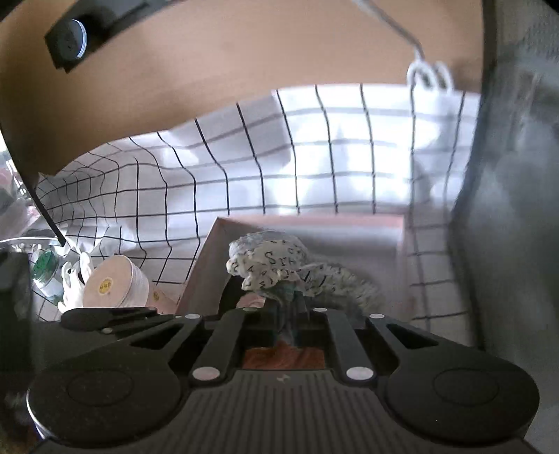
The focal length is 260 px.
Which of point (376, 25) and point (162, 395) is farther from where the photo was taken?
point (376, 25)

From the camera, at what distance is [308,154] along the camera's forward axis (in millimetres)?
298

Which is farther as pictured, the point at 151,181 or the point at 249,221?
the point at 151,181

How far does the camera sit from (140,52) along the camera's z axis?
8.75 inches

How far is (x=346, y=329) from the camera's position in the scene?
0.260 ft

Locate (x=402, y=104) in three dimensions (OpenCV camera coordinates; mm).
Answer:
(110, -122, 202)

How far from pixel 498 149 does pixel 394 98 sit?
0.106 meters

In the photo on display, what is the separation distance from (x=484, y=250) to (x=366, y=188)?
0.153m

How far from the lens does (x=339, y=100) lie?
0.236 metres

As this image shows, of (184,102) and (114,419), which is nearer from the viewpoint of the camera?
(114,419)

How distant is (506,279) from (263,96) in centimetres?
29.8

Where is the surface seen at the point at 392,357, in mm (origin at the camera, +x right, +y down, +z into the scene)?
(30, 33, 62)

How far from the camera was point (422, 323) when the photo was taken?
223 mm

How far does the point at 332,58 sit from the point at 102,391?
0.949ft

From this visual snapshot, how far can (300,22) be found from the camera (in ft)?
0.627

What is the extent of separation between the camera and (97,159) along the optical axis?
31.2 cm

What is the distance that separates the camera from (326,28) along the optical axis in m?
0.191

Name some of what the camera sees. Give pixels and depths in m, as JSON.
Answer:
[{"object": "crinkled letter-print scrunchie", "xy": [271, 265], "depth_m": 0.128}, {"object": "white tape roll", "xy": [115, 284], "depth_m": 0.198}, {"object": "box", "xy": [307, 221], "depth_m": 0.257}]
